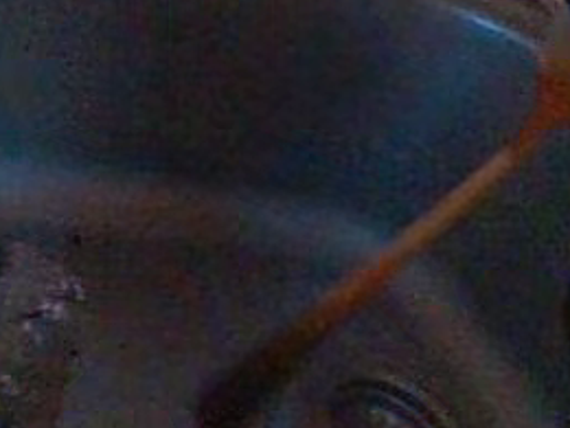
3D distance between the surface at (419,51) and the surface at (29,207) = 23.6 cm
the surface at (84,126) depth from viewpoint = 45.4 cm
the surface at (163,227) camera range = 49.9 cm
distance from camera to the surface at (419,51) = 51.7 cm
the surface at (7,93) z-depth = 42.2 cm
